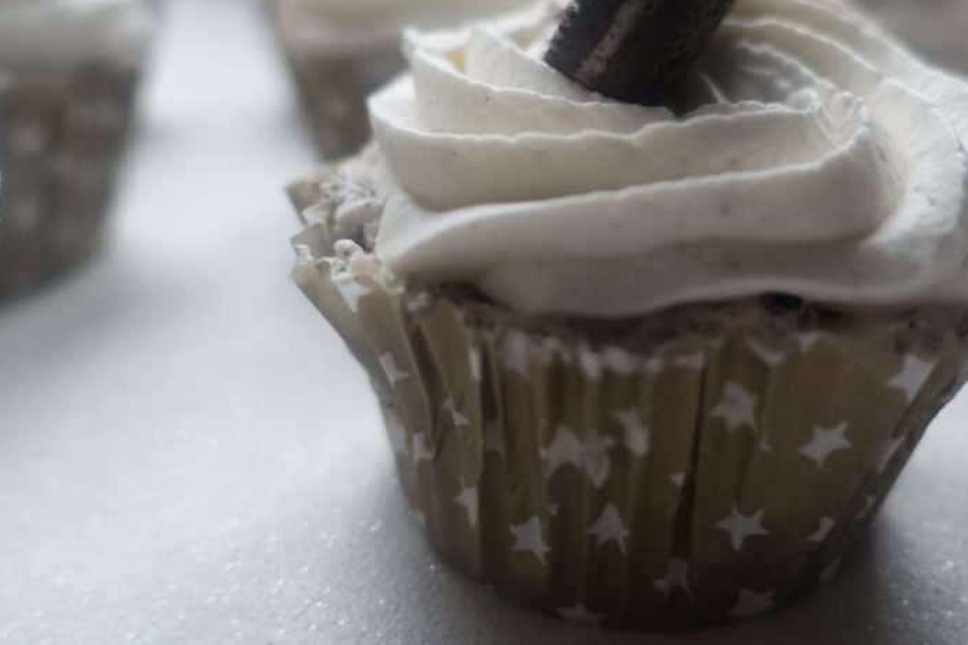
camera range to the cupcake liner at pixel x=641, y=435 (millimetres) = 179
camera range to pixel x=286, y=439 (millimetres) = 222
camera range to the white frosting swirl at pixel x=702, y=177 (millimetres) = 177
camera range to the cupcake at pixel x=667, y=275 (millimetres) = 174
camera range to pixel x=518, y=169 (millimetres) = 179
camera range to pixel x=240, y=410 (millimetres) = 229
